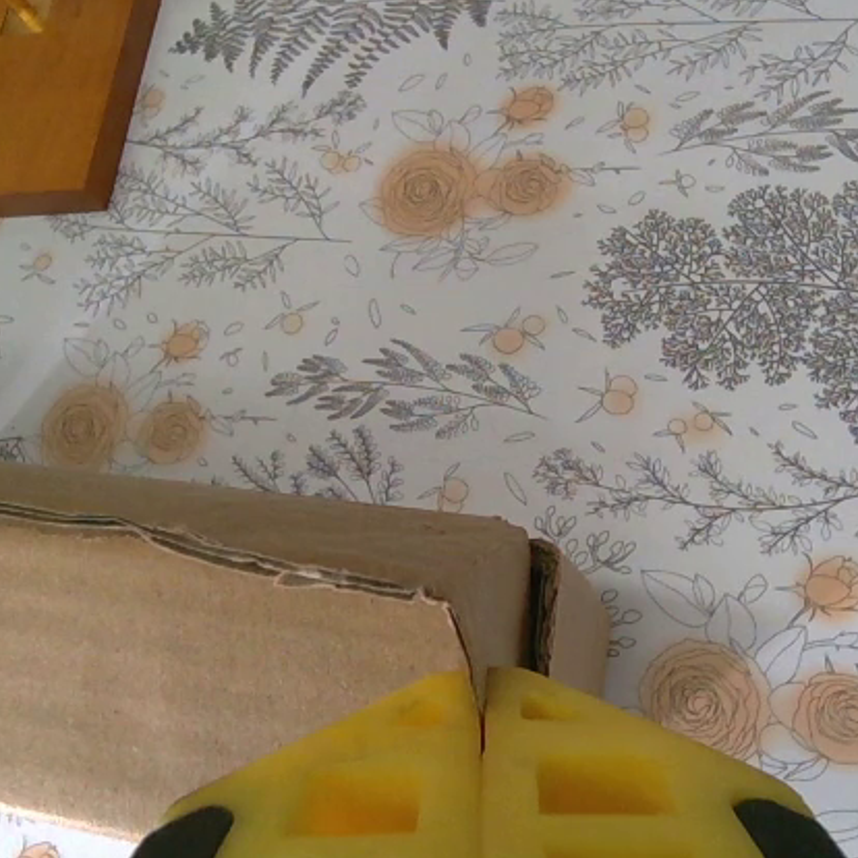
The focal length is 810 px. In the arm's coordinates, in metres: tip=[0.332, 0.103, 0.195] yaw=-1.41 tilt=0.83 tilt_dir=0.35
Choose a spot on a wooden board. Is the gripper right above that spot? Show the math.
Wooden board: pixel (11, 127)
Going straight down, the gripper lands at: (592, 717)
Error right in the picture: about -0.249 m
Error up in the picture: about 0.260 m
Picture right, in the arm's axes = (cos(yaw), sin(yaw)) = (cos(-1.41), sin(-1.41)) = (0.160, -0.987)
Picture up, in the arm's axes = (-sin(yaw), cos(yaw)) = (0.987, 0.160)
Move = error right * picture right + error up * picture up = -0.249 * (0.160, -0.987) + 0.260 * (0.987, 0.160) = (0.217, 0.287) m
Target = tip + move = (0.332, 0.103) + (0.217, 0.287) = (0.549, 0.390) m
Distance to move = sqrt(0.217^2 + 0.287^2) = 0.360 m
Lined up (within 0.02 m)? 0.360 >= 0.02, so no
